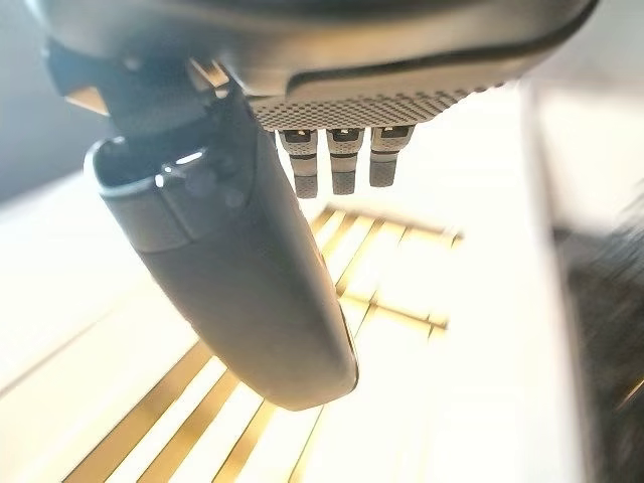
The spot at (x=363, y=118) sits 0.08 m from the camera.
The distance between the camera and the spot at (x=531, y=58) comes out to 0.05 m.
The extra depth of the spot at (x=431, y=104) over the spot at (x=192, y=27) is 0.03 m.
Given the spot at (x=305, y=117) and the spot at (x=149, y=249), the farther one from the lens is the spot at (x=305, y=117).
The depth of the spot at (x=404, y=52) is 0.04 m.
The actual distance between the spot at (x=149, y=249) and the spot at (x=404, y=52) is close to 0.05 m.
